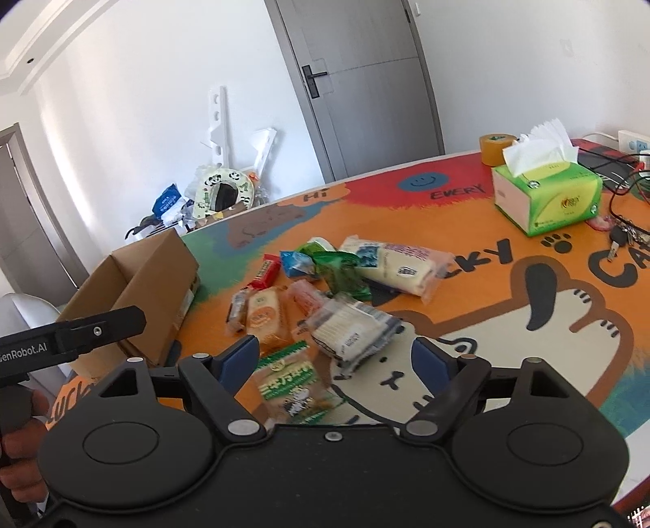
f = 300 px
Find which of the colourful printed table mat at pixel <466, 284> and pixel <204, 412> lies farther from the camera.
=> the colourful printed table mat at pixel <466, 284>
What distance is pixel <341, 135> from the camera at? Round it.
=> 1.84 metres
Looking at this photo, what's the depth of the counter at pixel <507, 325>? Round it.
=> 0.22 metres
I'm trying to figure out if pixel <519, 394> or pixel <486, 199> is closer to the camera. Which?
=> pixel <519, 394>
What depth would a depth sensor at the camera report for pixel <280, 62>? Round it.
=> 1.55 metres
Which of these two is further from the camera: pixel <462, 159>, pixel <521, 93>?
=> pixel <521, 93>
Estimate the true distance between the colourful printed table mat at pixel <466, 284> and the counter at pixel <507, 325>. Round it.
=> 0.07 metres
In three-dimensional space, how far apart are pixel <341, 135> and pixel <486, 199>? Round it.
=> 1.63 metres
